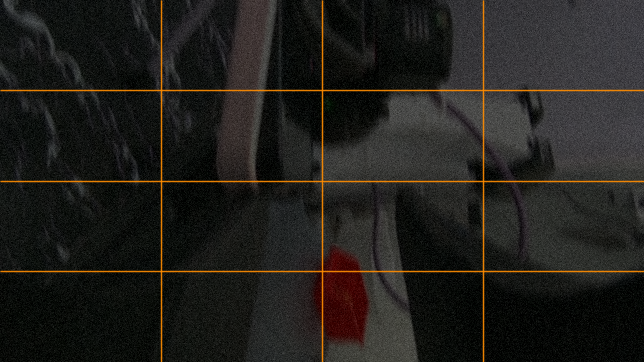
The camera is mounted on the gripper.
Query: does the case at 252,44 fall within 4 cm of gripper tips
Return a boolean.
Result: false
